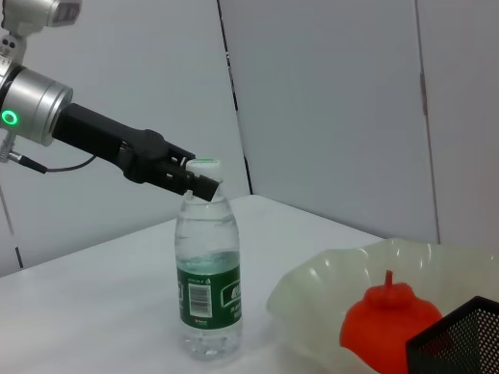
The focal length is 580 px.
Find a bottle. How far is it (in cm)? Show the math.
Location: (206, 228)
Opposite edges: (204, 159), (210, 358)
Apparent span = sqrt((210 - 204)^2 + (358 - 159)^2) = 199 px
Actual span ≈ 18.8 cm
Distance = focal length * actual span / apparent span = 580 * 18.8 / 199 = 54.8 cm
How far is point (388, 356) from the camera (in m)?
0.447
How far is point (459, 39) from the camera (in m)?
0.574
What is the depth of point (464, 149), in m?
0.606
